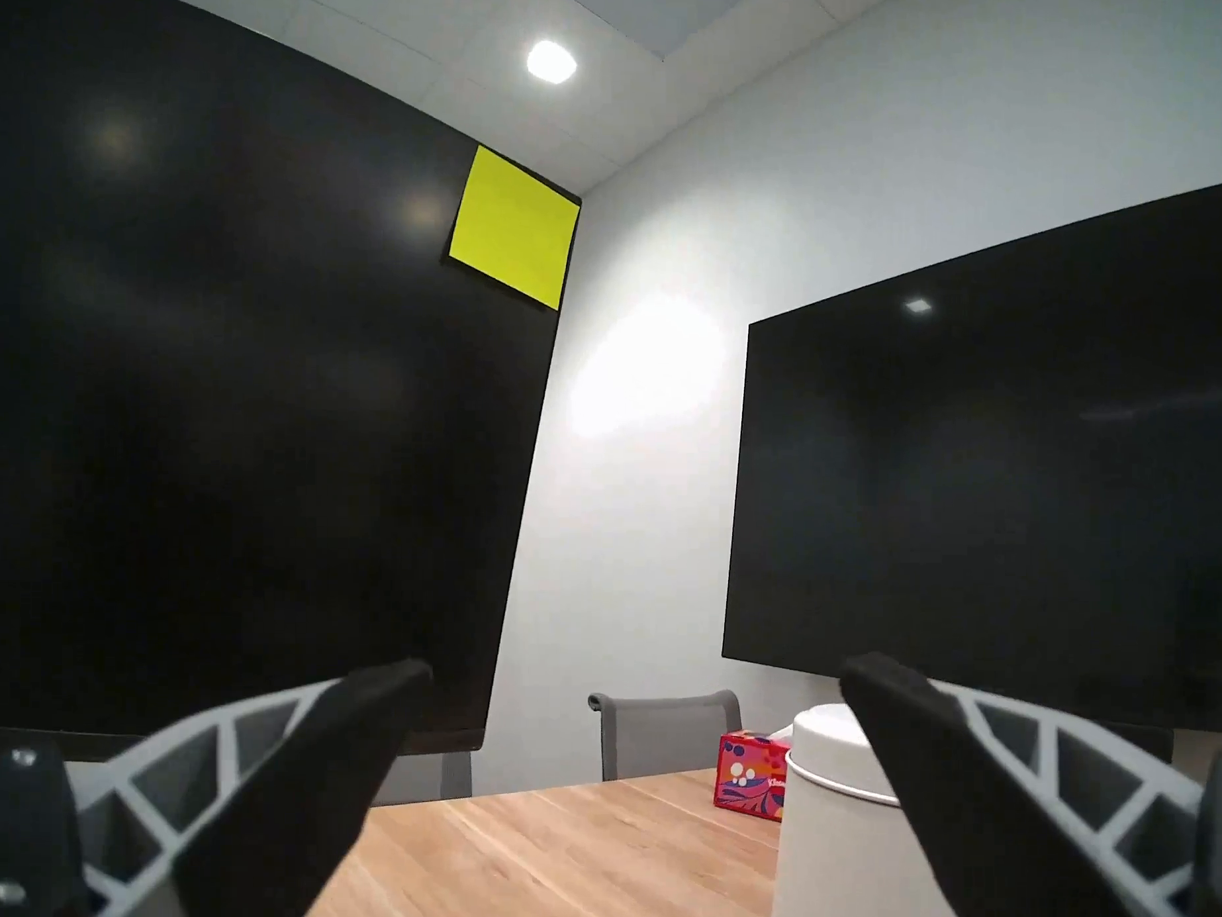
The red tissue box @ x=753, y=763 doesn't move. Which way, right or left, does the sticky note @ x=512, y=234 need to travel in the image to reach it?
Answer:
Right.
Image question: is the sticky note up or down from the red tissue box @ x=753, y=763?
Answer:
Up.
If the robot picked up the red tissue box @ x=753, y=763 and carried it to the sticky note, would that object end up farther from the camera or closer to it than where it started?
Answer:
Closer.
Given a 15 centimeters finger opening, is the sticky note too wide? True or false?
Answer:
False.
